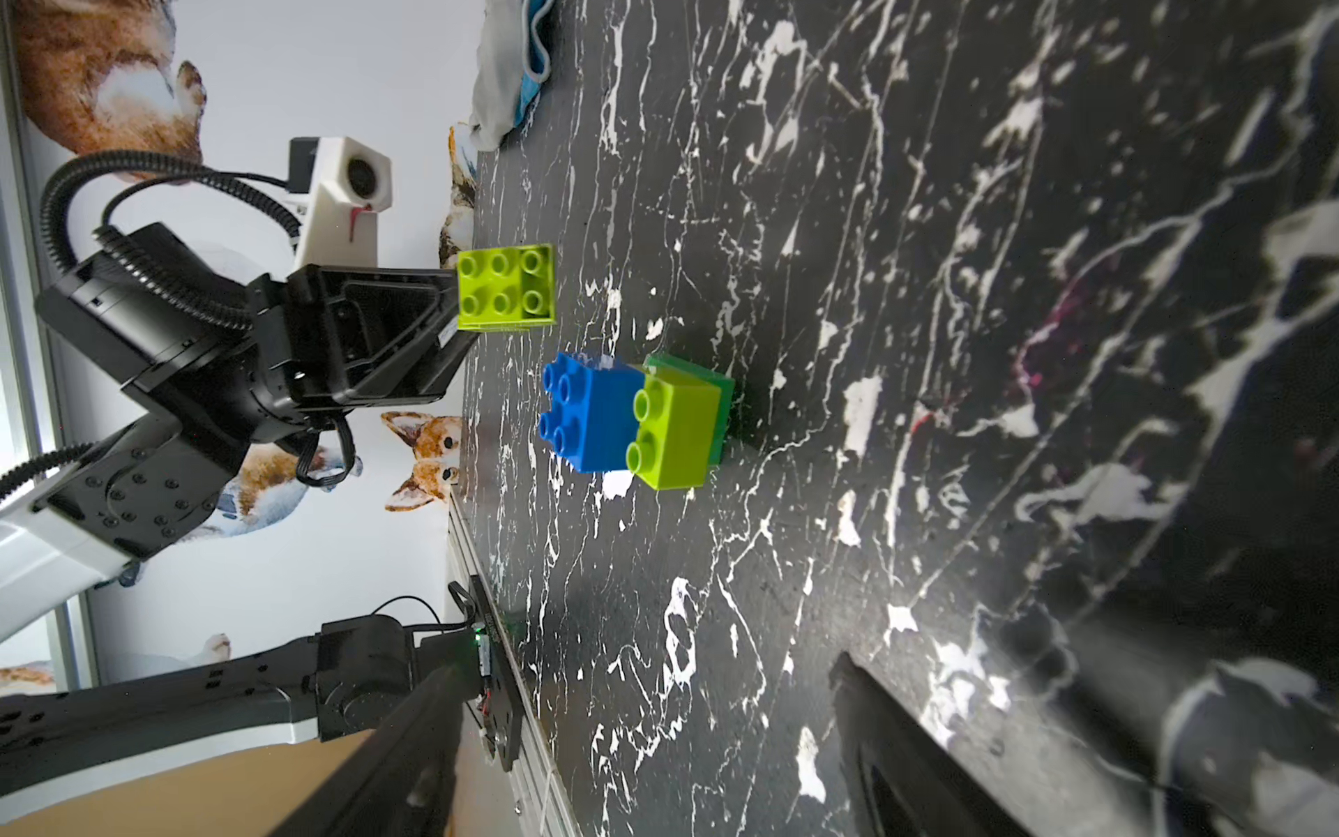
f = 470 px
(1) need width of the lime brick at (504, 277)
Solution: roughly 1.6 inches
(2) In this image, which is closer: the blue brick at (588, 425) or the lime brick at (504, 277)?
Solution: the blue brick
